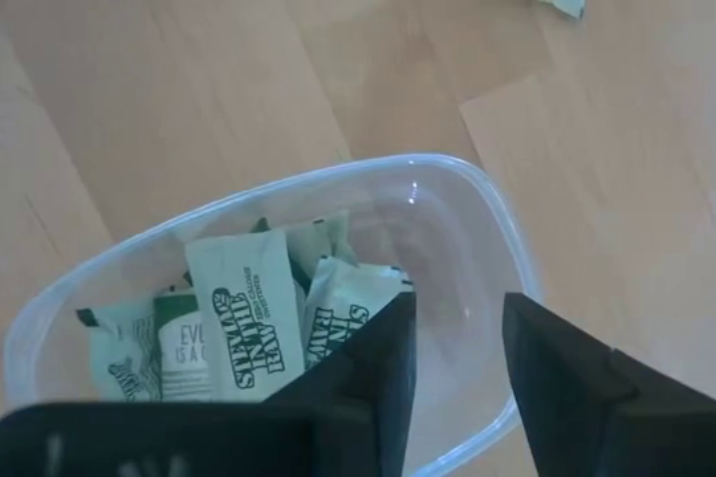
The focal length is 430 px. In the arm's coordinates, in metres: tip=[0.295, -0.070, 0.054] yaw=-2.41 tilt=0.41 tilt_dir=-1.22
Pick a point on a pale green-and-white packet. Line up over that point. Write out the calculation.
Pale green-and-white packet: at (119, 323)
Where the gripper would land: (416, 286)
Offset right in the image ≈ -0.097 m
Offset up in the image ≈ -0.007 m
Image right, in the arm's axes = (cos(yaw), sin(yaw)) = (cos(-2.41), sin(-2.41)) = (-0.744, -0.668)
Image up, in the arm's axes = (-sin(yaw), cos(yaw)) = (0.668, -0.744)
Move = offset right × image right + offset up × image up = -0.097 × (-0.744, -0.668) + (-0.007) × (0.668, -0.744) = (0.067, 0.070) m
New position = tip + move = (0.295, -0.070) + (0.067, 0.070) = (0.362, 0.000) m
Length of the move = √(0.067² + 0.070²) = 0.097 m
Already lined up (within 0.02 m)? 0.097 ≥ 0.02, so no
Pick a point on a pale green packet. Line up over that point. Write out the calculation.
Pale green packet: at (238, 263)
Where the gripper would land: (416, 286)
Offset right in the image ≈ -0.061 m
Offset up in the image ≈ 0.011 m
Image right, in the arm's axes = (cos(yaw), sin(yaw)) = (cos(-2.41), sin(-2.41)) = (-0.744, -0.668)
Image up, in the arm's axes = (-sin(yaw), cos(yaw)) = (0.668, -0.744)
Move = offset right × image right + offset up × image up = -0.061 × (-0.744, -0.668) + 0.011 × (0.668, -0.744) = (0.053, 0.033) m
New position = tip + move = (0.295, -0.070) + (0.053, 0.033) = (0.348, -0.037) m
Length of the move = √(0.053² + 0.033²) = 0.062 m
Already lined up (within 0.02 m)? 0.062 ≥ 0.02, so no
